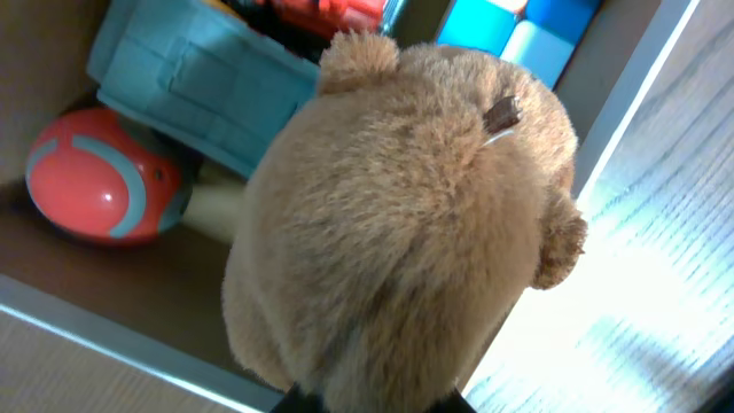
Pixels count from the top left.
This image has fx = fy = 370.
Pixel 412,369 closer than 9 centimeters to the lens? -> yes
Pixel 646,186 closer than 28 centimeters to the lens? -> yes
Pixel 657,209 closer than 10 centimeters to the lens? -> no
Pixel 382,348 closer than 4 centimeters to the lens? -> no
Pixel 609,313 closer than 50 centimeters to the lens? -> yes
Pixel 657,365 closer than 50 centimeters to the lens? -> yes
